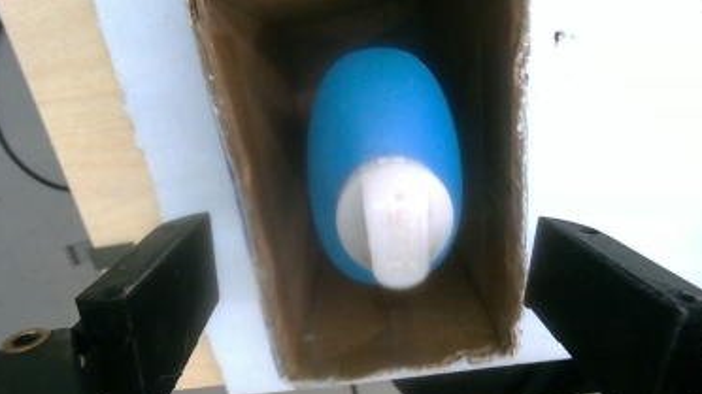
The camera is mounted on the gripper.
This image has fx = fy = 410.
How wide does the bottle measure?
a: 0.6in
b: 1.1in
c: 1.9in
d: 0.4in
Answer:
c
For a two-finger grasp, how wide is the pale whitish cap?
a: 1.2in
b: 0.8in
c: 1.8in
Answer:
a
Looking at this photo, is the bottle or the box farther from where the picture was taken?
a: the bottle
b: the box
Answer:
b
